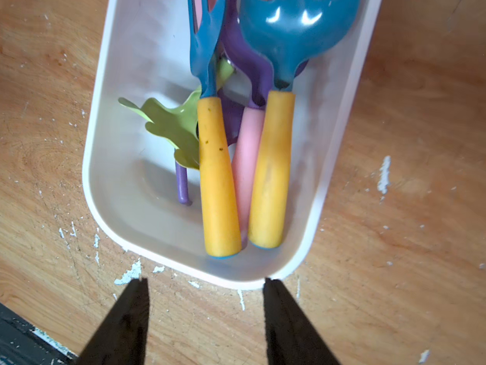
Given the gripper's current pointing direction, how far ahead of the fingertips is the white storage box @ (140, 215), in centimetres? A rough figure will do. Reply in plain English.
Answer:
Close to 11 cm.
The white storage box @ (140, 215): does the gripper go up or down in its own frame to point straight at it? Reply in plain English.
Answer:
Shift down.
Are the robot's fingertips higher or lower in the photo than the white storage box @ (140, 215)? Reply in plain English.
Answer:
The robot's fingertips are lower in the photo.
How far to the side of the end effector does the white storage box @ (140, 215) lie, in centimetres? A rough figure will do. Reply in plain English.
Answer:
My estimate is 6 cm left.
